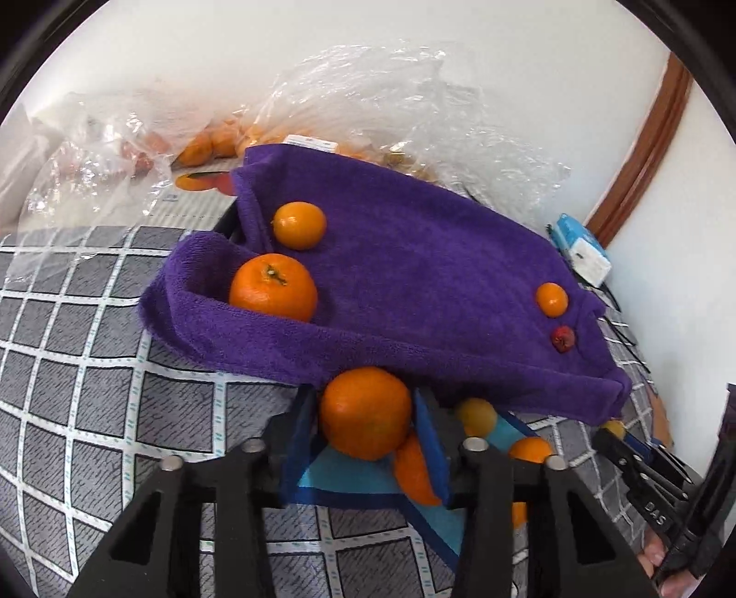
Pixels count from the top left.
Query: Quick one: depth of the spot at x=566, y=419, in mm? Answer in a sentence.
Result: The distance between the lens and the spot at x=566, y=419 is 168 mm.
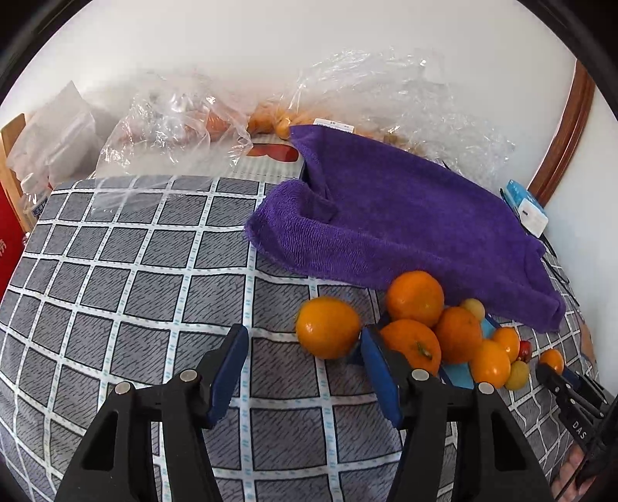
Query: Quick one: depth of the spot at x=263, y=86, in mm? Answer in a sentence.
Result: The distance between the lens and the spot at x=263, y=86 is 309 mm.
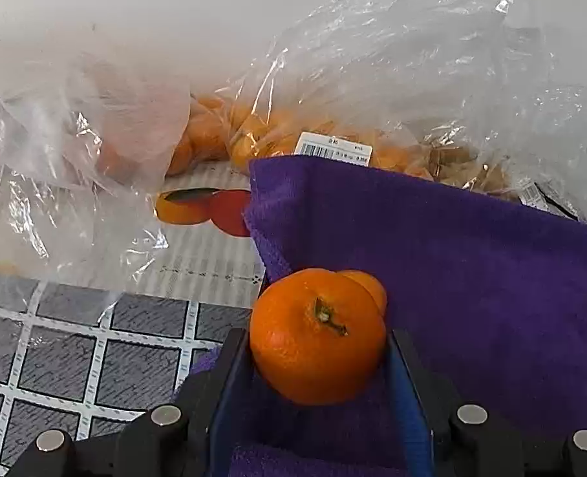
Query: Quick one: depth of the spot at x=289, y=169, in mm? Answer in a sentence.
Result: The distance between the lens and the spot at x=289, y=169 is 252 mm.
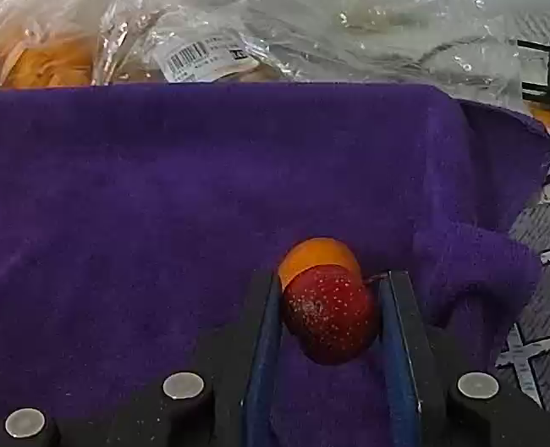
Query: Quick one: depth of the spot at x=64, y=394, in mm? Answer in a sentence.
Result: The distance between the lens and the spot at x=64, y=394 is 183 mm.
